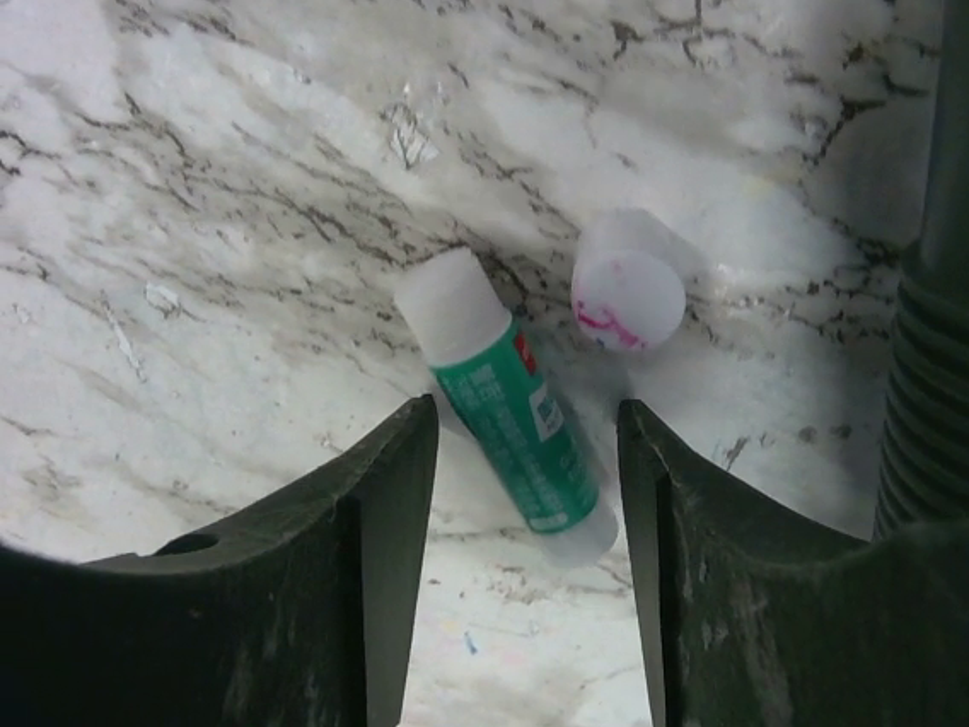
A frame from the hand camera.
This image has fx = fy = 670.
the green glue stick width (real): 2 centimetres
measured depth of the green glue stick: 13 centimetres
